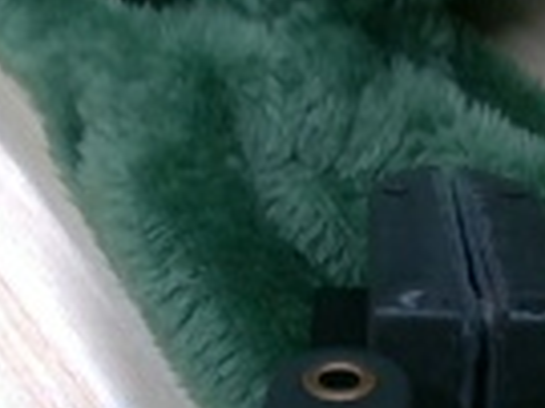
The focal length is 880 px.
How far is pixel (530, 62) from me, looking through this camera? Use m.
Around 0.126m.
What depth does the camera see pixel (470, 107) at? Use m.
Roughly 0.110m from the viewpoint.
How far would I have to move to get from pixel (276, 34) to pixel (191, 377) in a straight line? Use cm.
It comes to 4.8cm.
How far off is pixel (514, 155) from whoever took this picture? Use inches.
I'd say 4.1in.
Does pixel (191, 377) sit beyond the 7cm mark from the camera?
yes
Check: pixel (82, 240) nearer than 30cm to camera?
yes
